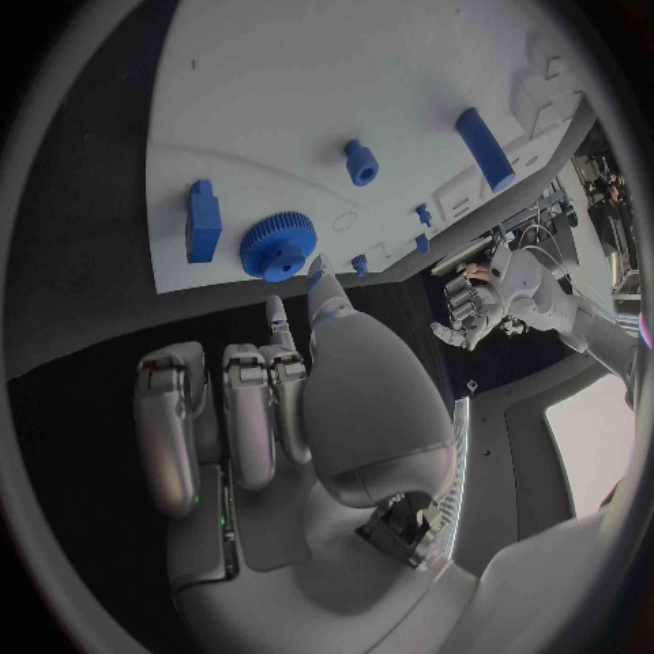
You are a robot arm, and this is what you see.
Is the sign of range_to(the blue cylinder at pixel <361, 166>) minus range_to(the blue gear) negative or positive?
Negative.
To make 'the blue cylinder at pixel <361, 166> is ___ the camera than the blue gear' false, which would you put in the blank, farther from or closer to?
Farther from.
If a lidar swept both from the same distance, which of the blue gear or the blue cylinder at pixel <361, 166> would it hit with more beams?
The blue gear.
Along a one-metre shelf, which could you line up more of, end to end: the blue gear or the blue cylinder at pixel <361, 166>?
The blue cylinder.
